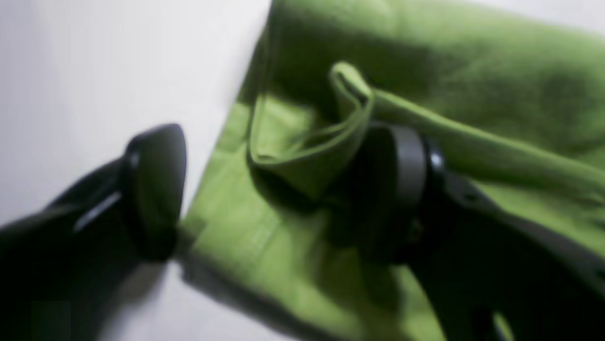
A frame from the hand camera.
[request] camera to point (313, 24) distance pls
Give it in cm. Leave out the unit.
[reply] 10
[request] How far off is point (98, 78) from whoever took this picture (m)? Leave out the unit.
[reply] 0.12
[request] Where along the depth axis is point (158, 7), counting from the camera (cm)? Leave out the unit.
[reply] 12
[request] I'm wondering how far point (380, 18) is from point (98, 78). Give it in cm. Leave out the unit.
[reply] 10
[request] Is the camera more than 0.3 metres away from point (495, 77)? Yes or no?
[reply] no
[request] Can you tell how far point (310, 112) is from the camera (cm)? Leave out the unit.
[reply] 11
